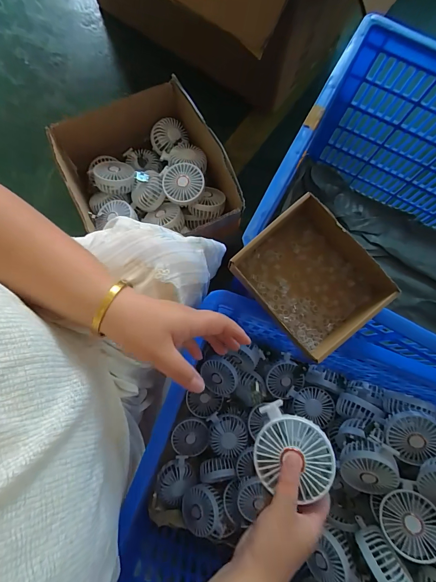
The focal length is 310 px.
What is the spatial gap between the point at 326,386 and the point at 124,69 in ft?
3.990

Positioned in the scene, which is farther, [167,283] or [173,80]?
[173,80]

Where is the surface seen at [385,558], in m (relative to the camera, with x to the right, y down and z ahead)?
(0.240, 0.382, 0.437)

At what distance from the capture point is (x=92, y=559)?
24.2 cm

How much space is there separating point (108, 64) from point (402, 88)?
83.4cm

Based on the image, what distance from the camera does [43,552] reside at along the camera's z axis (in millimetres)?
204

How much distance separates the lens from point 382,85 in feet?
1.871

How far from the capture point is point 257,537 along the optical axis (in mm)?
310

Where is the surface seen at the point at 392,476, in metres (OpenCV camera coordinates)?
(0.269, 0.285, 0.472)

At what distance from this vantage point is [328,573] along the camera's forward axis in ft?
1.603

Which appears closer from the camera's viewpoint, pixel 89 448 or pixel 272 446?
pixel 89 448

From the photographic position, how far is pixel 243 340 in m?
0.333

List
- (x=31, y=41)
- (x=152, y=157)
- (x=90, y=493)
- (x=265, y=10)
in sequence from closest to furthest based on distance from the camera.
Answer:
1. (x=90, y=493)
2. (x=265, y=10)
3. (x=152, y=157)
4. (x=31, y=41)

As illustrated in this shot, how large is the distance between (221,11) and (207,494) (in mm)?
954

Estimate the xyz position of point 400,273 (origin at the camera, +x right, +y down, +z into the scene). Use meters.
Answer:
(0.467, -0.045, 0.786)

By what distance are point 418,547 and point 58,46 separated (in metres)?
1.422

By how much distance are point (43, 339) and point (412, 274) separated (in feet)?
2.760

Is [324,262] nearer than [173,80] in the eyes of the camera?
Yes

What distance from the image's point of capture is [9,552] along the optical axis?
0.621 ft

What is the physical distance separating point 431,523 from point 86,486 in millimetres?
483

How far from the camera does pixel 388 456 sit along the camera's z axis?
1.562ft

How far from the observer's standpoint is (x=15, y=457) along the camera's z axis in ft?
0.678

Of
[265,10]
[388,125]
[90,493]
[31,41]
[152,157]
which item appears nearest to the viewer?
[90,493]
